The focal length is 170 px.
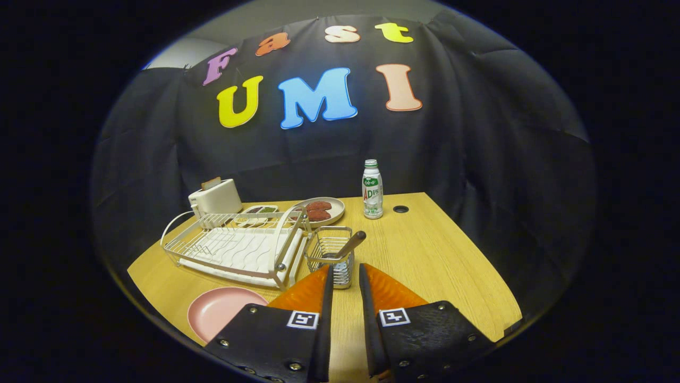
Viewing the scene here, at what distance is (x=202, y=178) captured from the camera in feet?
2.553

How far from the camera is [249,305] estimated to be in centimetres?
6.4

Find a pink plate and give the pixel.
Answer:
(220,308)

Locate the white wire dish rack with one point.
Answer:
[236,250]

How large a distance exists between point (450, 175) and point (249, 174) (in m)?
0.958

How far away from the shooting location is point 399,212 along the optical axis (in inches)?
21.61

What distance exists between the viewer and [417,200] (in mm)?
631

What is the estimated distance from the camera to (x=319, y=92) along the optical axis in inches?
23.17

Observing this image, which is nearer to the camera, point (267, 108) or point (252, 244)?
point (252, 244)

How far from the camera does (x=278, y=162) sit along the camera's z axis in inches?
28.66

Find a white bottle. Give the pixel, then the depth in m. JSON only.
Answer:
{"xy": [372, 190], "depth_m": 0.494}

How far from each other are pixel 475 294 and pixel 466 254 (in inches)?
5.04

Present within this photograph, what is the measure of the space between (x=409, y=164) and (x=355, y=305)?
64.3 centimetres

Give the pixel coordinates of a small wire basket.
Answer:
[332,252]

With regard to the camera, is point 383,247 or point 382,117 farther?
point 382,117

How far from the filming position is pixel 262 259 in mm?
360

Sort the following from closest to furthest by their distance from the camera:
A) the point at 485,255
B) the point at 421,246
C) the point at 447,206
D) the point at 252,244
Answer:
the point at 421,246 < the point at 252,244 < the point at 485,255 < the point at 447,206

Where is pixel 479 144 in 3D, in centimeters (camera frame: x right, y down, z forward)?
(56.7, -26.1, 54.3)

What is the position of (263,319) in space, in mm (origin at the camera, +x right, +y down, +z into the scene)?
(-39, 66, 55)

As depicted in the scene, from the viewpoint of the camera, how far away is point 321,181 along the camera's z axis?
751 mm

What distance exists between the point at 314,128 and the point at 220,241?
1.975 ft

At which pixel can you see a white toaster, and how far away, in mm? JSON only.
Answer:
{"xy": [215, 197], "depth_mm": 530}
